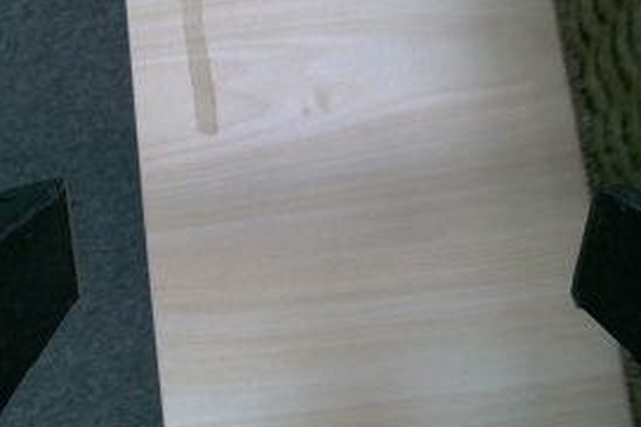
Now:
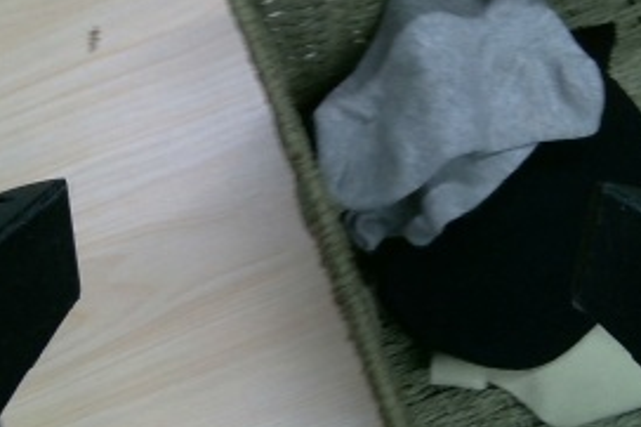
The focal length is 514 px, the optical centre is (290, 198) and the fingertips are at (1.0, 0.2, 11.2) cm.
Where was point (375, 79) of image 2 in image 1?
out of view
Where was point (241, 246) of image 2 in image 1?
[472, 65]
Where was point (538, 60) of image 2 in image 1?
out of view
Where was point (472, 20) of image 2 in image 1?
out of view
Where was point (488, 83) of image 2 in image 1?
out of view
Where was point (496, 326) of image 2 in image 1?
out of view
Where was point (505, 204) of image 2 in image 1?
out of view
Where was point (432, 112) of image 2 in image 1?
out of view
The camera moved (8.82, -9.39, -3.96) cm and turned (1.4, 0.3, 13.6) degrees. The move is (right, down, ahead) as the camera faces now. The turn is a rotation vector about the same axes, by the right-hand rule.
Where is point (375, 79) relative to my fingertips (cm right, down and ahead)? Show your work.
Match in image 1: out of view, so can't triangulate
Depth ≈ 21.3 cm
Right of the camera = (x − centre x) × depth ÷ focal length = (375 − 290) × 21.3 ÷ 514 = 3.5 cm
Down from the camera = (y − centre y) × depth ÷ focal length = (79 − 198) × 21.3 ÷ 514 = -4.9 cm
From the fingertips = (right, down, depth) − fingertips = (3.5, -4.9, 21.3) − (1.0, 0.2, 11.2) = (2.5, -5.1, 10.1) cm
Between the fingers? no
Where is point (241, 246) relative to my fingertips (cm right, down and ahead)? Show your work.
Match in image 1: (472, 65)
Lens distortion: small
With the camera's turn undone = (472, 65) rotated by (-1.4, -0.3, -13.6) degrees = (433, 40)
Parallax in y = 40 − 246 = -206 px
Pixels from centre = 40 − 198 = -158 px
Depth = (focal length × move down − pixels from centre × move ahead) ÷ parallax = (514 × (-9.39) − (-158) × (-3.96)) ÷ (-206) = (-4826.46 − 625.68) ÷ (-206) = -5452.14 ÷ (-206) = 26.5 cm
Right of the camera = (x − centre x) × depth ÷ focal length = (241 − 290) × 26.5 ÷ 514 = -2.5 cm
Down from the camera = (y − centre y) × depth ÷ focal length = (246 − 198) × 26.5 ÷ 514 = 2.5 cm
From the fingertips = (right, down, depth) − fingertips = (-2.5, 2.5, 26.5) − (1.0, 0.2, 11.2) = (-3.5, 2.3, 15.3) cm
Between the fingers? no
